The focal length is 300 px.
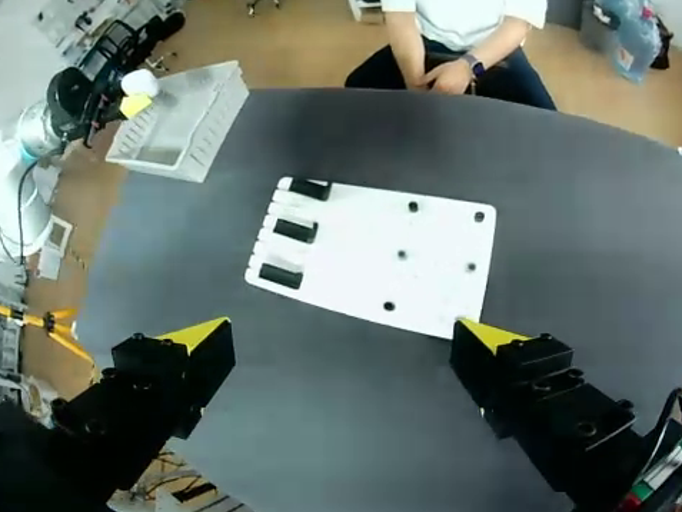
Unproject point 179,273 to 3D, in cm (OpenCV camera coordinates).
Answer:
(-26.8, 3.6, 45.4)

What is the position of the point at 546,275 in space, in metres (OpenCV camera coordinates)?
(0.233, 0.029, 0.289)

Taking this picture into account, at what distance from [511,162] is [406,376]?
294mm

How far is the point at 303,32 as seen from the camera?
176.2cm

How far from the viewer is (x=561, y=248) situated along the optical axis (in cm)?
28.9

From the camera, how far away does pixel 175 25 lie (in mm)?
2665

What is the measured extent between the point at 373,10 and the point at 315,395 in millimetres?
2307

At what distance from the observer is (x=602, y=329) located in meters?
0.25

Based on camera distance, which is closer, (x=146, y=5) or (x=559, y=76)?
(x=559, y=76)

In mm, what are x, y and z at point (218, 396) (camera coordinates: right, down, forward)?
(-174, 205, 374)

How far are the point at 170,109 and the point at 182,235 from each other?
398 millimetres

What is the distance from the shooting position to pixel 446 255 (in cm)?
32.8

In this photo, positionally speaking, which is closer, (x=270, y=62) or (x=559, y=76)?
(x=559, y=76)

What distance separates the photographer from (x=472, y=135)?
1.186ft

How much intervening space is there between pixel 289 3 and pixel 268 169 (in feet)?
8.66

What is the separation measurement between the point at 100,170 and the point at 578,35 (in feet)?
13.55

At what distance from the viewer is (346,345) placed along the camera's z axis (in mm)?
342

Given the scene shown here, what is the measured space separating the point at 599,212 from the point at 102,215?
9.613ft

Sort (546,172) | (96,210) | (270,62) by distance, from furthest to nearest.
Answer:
(96,210), (270,62), (546,172)

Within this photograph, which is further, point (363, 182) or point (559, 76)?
point (559, 76)

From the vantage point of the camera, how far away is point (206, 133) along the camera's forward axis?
464 millimetres

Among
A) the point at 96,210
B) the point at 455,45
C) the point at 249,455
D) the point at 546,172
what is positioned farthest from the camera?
the point at 96,210

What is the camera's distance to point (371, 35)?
154.9cm
